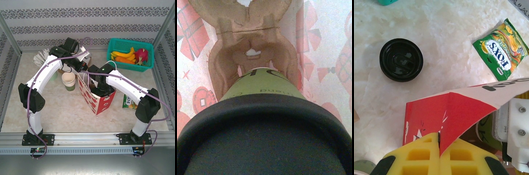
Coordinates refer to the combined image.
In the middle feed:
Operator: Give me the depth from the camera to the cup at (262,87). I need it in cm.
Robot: Approximately 8 centimetres.
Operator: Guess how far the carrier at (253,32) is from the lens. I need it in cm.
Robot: The depth is 15 centimetres.
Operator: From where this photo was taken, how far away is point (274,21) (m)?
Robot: Approximately 0.14 metres.
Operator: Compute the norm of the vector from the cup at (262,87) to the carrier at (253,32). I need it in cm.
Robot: Roughly 8 centimetres in a straight line.
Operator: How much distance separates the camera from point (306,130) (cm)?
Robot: Its depth is about 6 centimetres.
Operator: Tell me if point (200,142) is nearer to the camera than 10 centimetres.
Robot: Yes
